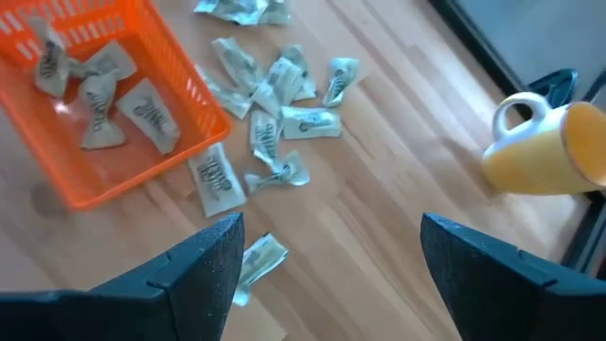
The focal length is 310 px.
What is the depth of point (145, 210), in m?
0.245
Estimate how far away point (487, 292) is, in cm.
7.3
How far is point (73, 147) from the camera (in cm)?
23.5
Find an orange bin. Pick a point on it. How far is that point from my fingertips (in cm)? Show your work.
Where the fingertips would meet: pixel (337, 224), depth ≈ 10.9 cm
Orange bin: pixel (91, 174), depth ≈ 23.6 cm
Ahead = object depth − fingertip depth = 23.6 − 10.9 = 12.7 cm
Right of the fingertips ≈ -17.9 cm
Down from the fingertips ≈ -1.6 cm
Total distance = √(ahead² + right² + down²) = √(12.7² + (-17.9)² + (-1.6)²) = 22.0 cm
